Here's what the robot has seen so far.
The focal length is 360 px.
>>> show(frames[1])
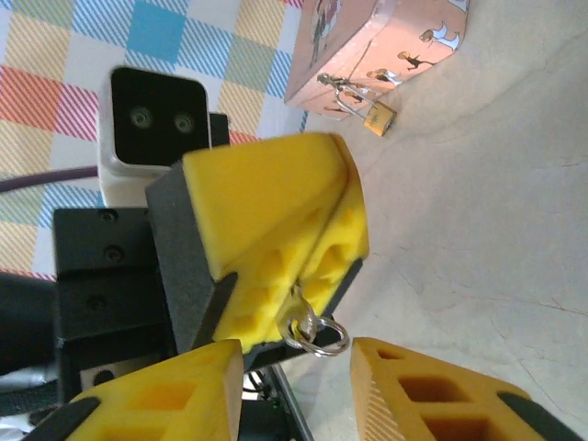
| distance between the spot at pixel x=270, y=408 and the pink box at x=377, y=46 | 0.453m |
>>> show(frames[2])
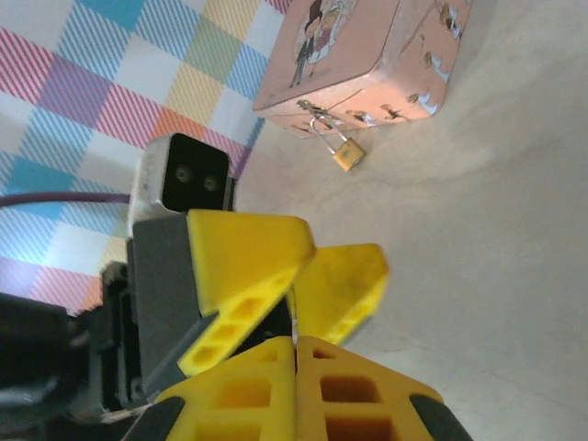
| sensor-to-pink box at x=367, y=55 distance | 0.311m |
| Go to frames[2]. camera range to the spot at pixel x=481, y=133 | 0.297m |
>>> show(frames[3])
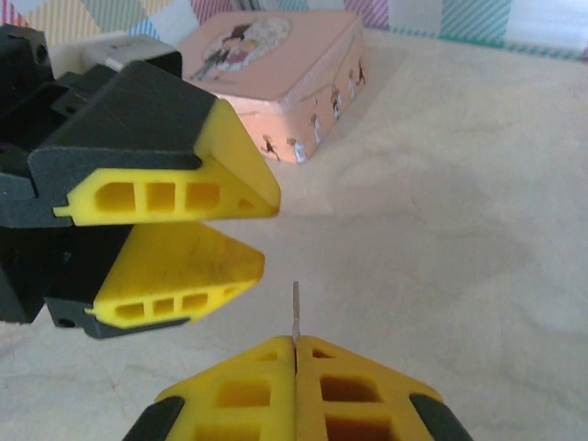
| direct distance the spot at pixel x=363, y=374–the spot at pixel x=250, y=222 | 0.311m |
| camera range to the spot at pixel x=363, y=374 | 0.071m |
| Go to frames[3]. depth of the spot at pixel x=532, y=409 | 0.218m |
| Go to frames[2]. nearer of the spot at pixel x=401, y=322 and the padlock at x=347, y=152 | the spot at pixel x=401, y=322 |
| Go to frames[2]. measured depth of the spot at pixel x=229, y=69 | 0.689m |
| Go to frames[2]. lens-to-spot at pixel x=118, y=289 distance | 0.153m |
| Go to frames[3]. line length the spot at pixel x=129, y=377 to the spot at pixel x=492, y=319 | 0.293m |
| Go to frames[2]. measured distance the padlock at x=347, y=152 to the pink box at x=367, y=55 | 0.115m |
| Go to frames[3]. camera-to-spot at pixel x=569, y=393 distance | 0.218m |
